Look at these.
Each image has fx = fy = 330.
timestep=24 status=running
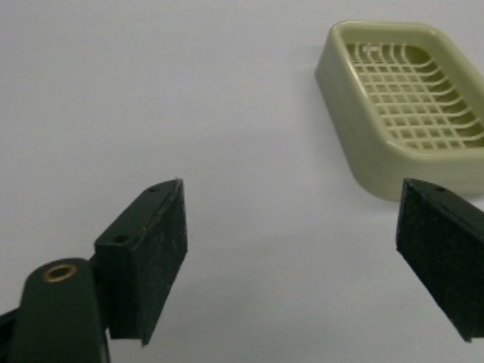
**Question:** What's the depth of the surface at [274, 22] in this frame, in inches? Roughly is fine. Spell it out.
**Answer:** Eleven inches.

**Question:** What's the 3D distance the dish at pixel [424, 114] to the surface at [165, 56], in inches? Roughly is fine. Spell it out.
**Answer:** Seven inches.

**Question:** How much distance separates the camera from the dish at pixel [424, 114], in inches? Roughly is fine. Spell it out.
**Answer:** Seven inches.

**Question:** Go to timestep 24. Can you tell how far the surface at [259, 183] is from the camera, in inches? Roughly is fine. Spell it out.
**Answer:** Seven inches.

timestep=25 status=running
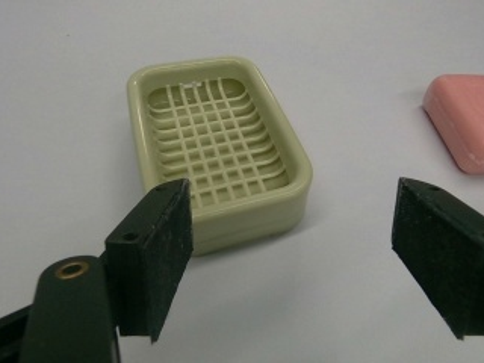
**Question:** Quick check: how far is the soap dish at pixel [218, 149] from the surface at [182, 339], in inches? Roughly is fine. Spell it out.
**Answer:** Four inches.

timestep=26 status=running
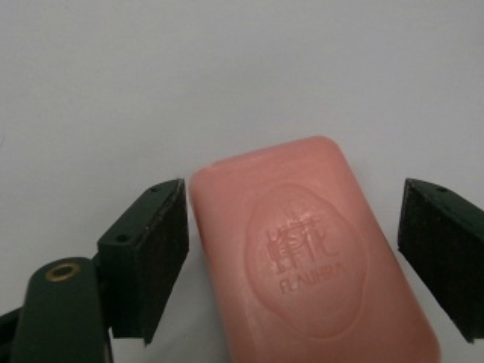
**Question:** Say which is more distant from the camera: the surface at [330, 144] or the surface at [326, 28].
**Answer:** The surface at [326, 28].

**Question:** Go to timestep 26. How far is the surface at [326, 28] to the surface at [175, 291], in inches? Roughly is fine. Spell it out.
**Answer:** Six inches.

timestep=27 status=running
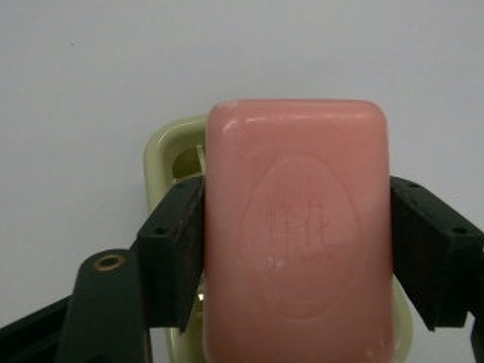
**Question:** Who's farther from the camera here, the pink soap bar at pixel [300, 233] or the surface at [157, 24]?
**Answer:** The surface at [157, 24].

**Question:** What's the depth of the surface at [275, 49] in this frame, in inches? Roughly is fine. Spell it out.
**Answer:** Nine inches.

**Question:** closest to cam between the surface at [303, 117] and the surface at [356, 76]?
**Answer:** The surface at [303, 117].

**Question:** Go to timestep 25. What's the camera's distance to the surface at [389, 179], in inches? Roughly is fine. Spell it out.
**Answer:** Eight inches.

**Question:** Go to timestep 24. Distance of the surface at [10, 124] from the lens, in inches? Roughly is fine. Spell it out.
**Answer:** Seven inches.

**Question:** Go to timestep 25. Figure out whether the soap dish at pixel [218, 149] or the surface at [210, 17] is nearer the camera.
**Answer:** The soap dish at pixel [218, 149].

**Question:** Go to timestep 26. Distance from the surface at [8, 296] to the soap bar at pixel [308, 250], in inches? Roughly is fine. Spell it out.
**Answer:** Four inches.

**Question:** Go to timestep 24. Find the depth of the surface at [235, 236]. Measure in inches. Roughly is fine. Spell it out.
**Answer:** Six inches.

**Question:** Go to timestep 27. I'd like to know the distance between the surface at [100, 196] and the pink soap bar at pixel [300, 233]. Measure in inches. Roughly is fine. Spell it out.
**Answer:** Five inches.

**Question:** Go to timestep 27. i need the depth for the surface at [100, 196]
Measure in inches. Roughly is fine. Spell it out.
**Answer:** Seven inches.

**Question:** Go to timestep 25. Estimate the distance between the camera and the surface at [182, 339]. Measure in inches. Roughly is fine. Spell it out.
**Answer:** Six inches.

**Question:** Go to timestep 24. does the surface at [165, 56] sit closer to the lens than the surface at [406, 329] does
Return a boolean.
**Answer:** False

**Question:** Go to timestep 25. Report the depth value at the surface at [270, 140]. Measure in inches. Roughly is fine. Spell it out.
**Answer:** Eight inches.

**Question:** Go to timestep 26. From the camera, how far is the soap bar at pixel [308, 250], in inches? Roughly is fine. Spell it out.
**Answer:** Three inches.

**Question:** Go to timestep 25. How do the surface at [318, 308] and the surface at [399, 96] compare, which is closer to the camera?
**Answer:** The surface at [318, 308].

